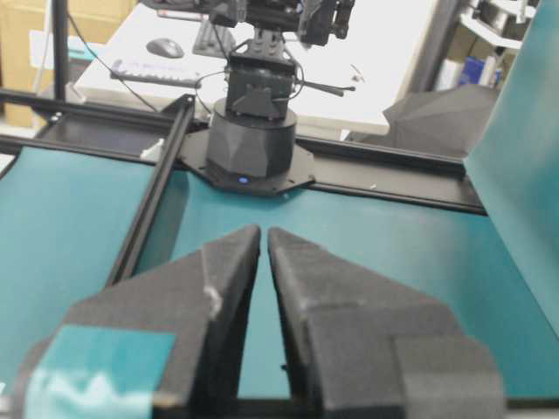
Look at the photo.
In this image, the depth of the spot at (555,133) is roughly 69.3 cm.
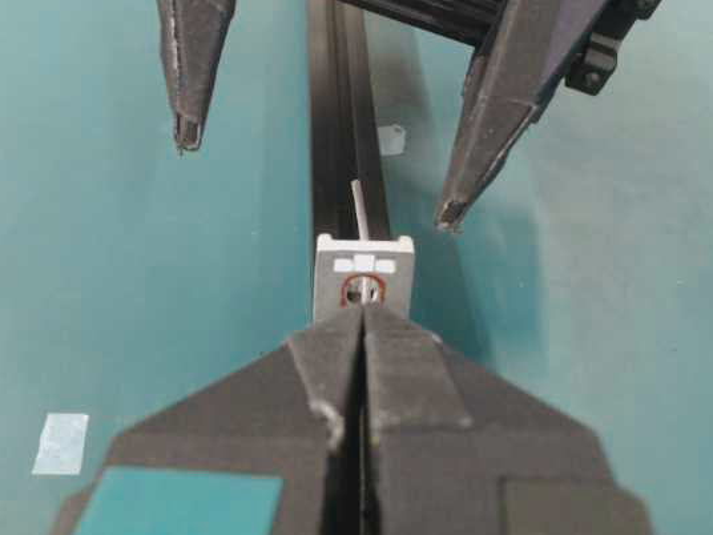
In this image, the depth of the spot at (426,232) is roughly 27.2 cm.
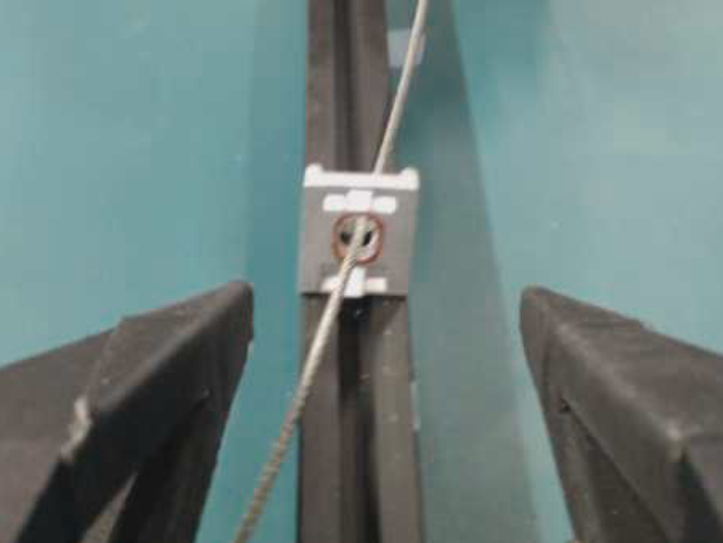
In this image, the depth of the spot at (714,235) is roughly 26.1 cm.
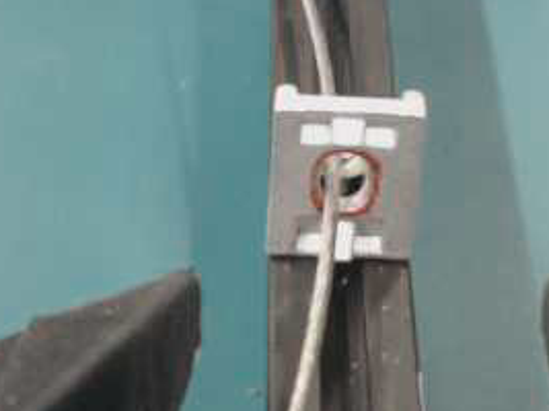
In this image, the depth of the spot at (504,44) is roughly 27.9 cm.
